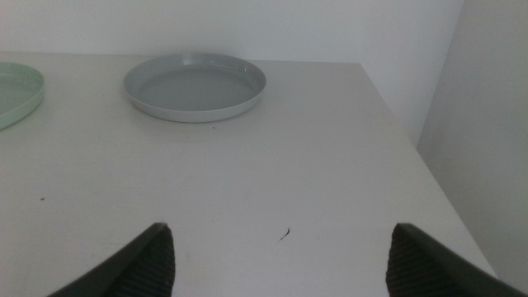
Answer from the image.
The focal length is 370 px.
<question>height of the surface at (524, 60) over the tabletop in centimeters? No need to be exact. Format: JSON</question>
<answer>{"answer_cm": 8}</answer>
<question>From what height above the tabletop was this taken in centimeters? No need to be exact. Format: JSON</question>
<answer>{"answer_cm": 24}</answer>
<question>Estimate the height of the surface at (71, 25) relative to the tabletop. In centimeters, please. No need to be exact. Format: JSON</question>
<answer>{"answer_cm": 4}</answer>
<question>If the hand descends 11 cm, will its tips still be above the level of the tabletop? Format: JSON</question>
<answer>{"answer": true}</answer>
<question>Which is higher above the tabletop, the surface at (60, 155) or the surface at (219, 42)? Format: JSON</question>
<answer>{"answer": "surface at (219, 42)"}</answer>
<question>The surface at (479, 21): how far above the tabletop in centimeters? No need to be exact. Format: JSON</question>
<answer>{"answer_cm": 9}</answer>
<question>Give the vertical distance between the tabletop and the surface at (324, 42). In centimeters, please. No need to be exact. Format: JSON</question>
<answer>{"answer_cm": 3}</answer>
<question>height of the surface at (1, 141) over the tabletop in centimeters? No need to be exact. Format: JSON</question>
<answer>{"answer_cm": 0}</answer>
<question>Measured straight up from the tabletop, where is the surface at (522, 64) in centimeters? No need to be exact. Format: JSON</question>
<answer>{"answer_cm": 7}</answer>
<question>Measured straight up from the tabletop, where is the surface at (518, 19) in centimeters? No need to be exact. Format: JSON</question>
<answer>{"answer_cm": 11}</answer>
